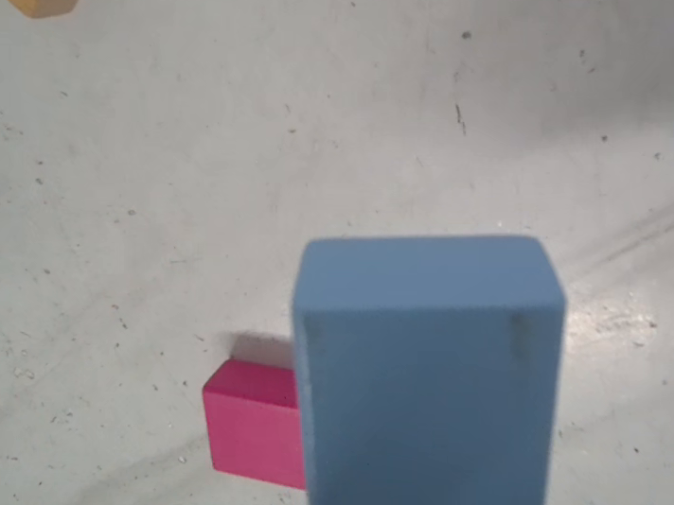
[INFO] pixel (589, 356) depth (from camera): 15.5 centimetres
[INFO] pixel (339, 406) z distance from camera: 7.3 centimetres
[INFO] pixel (54, 108) depth value: 18.7 centimetres
[INFO] distance from pixel (339, 406) to pixel (54, 108): 14.7 centimetres
[INFO] pixel (163, 3) observed depth: 16.0 centimetres
[INFO] pixel (90, 230) to pixel (319, 234) straight line: 7.3 centimetres
